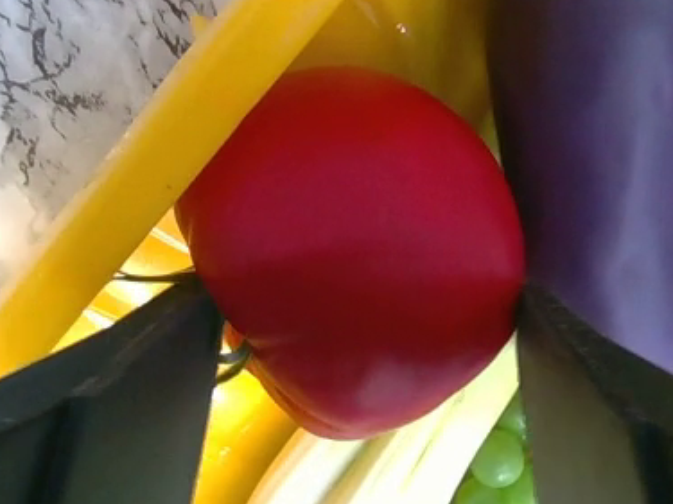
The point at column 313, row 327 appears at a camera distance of 4.9 inches.
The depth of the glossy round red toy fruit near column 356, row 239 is 4.7 inches.
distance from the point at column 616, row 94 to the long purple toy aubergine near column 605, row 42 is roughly 0.4 inches
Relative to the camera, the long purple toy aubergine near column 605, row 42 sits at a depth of 5.2 inches.
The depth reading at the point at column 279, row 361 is 5.1 inches.
